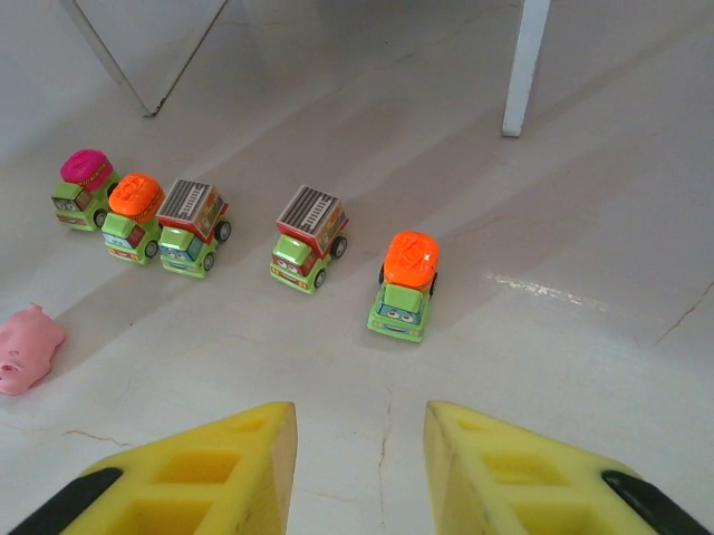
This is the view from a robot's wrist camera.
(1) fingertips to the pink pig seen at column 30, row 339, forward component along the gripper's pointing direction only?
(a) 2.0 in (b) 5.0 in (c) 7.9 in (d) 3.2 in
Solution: b
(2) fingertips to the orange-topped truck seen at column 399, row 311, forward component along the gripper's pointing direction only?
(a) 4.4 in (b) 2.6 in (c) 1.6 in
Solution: a
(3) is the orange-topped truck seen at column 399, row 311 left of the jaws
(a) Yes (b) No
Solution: b
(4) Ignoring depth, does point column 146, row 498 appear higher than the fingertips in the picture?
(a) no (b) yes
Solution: a
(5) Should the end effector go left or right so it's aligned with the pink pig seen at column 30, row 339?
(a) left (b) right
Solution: a
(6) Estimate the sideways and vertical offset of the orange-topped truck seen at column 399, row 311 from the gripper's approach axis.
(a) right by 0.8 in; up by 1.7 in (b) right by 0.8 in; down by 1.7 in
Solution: b
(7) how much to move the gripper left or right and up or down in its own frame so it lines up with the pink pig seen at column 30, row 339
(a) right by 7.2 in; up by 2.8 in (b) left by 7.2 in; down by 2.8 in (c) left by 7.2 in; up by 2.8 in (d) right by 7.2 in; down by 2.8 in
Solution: b
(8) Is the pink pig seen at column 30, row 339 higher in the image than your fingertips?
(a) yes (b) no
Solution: a
